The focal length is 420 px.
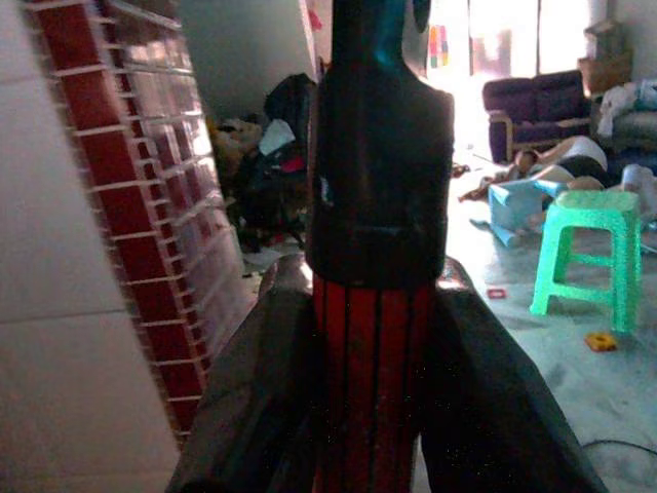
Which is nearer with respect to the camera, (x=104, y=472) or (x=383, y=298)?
(x=383, y=298)

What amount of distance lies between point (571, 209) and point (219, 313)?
4.430 ft

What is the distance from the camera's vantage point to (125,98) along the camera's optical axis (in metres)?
0.352

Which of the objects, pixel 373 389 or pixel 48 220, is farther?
pixel 48 220

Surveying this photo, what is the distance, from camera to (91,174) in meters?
0.365

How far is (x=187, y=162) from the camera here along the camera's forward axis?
0.466m

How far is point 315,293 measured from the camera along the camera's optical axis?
0.068 m

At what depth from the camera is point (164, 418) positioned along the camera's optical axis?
47.7 cm

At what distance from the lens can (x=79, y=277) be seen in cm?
40.9

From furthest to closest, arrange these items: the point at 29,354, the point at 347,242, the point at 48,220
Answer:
1. the point at 29,354
2. the point at 48,220
3. the point at 347,242

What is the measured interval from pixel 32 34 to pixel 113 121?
0.081 metres

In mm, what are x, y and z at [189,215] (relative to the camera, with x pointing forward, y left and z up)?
(452, 154, 32)

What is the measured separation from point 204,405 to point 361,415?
2.7 cm

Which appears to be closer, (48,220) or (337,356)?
(337,356)

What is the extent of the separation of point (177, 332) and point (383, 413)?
1.333ft

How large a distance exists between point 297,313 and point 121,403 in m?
0.501

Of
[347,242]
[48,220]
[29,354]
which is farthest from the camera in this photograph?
[29,354]

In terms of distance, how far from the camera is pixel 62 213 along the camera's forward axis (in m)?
0.381

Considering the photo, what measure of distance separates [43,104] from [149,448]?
0.396 meters

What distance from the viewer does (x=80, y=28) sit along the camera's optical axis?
320 millimetres

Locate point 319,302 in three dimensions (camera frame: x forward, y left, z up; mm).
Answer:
(67, 2, -9)

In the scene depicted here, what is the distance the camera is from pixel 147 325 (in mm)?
428

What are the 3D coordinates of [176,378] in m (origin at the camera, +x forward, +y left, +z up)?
(0.455, 0.170, -0.147)
